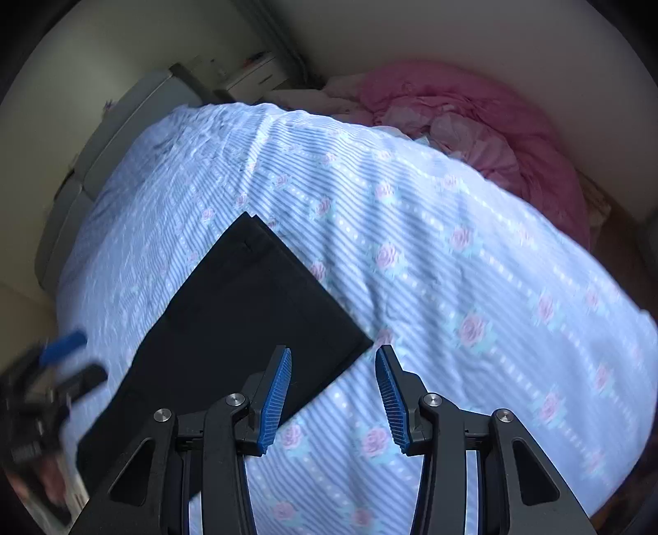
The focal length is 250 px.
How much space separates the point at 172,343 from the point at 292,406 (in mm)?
180

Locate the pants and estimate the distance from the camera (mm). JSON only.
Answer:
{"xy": [246, 321], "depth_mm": 223}

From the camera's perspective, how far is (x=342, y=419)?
162mm

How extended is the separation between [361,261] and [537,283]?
145 mm

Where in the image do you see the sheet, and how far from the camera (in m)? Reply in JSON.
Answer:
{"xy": [452, 288], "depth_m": 0.170}

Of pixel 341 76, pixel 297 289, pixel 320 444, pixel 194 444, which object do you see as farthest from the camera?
pixel 341 76

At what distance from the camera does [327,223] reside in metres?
0.23

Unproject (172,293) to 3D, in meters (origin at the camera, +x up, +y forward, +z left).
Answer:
(-0.015, 0.293, 0.213)

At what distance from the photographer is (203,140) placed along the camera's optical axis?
521 millimetres

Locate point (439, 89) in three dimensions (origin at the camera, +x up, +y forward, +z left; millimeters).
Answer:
(653, 618, -364)

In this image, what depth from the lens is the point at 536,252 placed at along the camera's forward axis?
156 mm

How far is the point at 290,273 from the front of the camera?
0.23 meters

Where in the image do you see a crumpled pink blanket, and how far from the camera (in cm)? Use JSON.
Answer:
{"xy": [472, 119], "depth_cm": 58.0}

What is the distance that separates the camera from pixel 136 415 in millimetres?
241

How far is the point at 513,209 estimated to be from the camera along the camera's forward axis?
185 mm

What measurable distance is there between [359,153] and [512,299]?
0.718ft

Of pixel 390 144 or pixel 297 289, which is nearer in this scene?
pixel 297 289

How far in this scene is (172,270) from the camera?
12.38 inches

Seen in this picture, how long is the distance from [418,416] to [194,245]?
13.32 inches

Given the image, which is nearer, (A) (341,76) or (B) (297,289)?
(B) (297,289)
